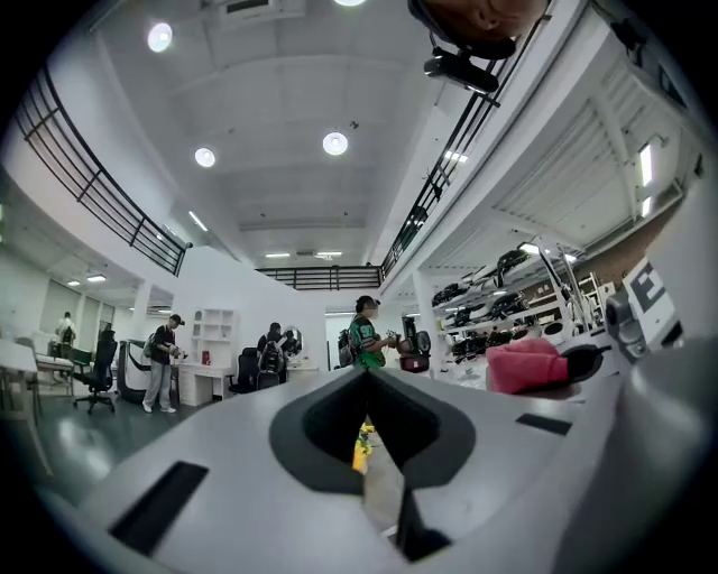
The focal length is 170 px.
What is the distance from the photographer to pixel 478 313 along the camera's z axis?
190.9cm

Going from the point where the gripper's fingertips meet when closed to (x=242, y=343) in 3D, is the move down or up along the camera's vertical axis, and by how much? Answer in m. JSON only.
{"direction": "down", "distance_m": 1.119}

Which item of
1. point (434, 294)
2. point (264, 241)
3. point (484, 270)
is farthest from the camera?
point (264, 241)

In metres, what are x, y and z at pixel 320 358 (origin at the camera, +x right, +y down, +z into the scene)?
(-0.868, 1.459, 3.221)

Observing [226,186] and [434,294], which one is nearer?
[434,294]

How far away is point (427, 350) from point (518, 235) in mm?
2863

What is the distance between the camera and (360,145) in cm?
357.0

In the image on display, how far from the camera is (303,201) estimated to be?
5.056m

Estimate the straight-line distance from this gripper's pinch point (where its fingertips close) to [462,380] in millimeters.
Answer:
2891

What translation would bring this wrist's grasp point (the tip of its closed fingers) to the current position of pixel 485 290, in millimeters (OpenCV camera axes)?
(1404, 4, 1620)

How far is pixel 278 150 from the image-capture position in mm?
3375

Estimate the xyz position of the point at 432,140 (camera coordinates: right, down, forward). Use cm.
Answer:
(149.7, -316.4, 287.2)

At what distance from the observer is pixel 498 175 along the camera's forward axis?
1264 millimetres

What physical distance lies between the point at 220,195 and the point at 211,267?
2.678 m

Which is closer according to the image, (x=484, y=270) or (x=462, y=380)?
(x=484, y=270)

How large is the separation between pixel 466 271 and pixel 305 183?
508.0 cm

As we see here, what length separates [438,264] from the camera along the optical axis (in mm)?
3414

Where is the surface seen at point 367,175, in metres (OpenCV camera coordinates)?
(0.117, -3.243, 4.462)

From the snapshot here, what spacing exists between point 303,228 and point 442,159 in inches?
203.94

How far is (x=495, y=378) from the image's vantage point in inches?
4.87

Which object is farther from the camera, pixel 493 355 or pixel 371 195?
pixel 371 195

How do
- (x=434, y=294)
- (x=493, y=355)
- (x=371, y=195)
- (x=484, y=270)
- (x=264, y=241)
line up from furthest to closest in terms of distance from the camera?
1. (x=264, y=241)
2. (x=371, y=195)
3. (x=434, y=294)
4. (x=484, y=270)
5. (x=493, y=355)

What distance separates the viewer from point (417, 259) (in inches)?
126.20

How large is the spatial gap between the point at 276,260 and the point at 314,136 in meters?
4.488

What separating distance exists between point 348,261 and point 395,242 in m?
2.446

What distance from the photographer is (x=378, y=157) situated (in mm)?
3924

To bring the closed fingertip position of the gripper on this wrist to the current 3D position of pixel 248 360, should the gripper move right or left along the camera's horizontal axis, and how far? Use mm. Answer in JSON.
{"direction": "left", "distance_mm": 2281}
